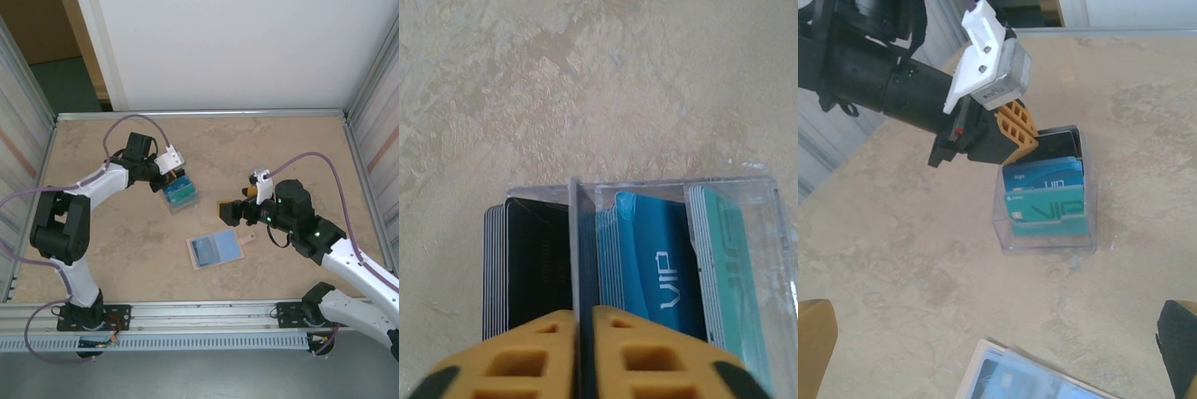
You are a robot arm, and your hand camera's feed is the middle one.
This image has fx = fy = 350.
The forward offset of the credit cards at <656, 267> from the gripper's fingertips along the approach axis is 35 mm.
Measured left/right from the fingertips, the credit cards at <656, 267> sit 27 mm to the right.
